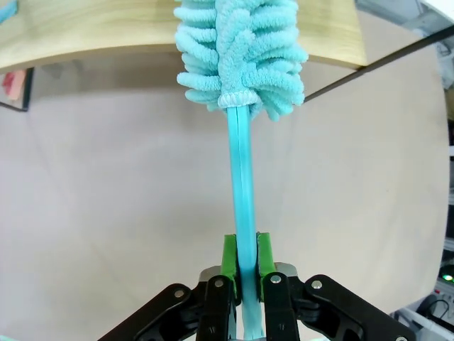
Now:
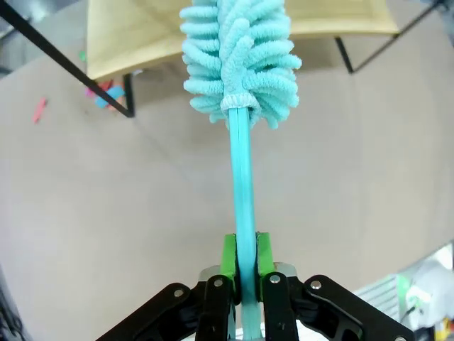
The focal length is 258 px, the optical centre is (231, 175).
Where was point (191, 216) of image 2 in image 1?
[61, 236]
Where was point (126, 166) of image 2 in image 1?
[10, 165]
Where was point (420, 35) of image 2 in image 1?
[409, 75]
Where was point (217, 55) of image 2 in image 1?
moved
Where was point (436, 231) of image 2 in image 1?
hidden
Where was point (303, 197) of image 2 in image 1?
[187, 248]
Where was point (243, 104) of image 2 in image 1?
moved
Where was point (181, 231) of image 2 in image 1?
[51, 250]
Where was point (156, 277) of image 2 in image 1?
[28, 286]
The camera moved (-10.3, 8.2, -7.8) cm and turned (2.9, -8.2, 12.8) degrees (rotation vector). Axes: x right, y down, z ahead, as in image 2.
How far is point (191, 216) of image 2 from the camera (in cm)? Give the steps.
Same point in image 1: (61, 236)
Lens distortion: too large to triangulate
Estimated depth: about 39.7 cm
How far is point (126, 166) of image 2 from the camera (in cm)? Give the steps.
Same point in image 1: (10, 165)
Lens distortion: too large to triangulate
Estimated depth: about 39.5 cm
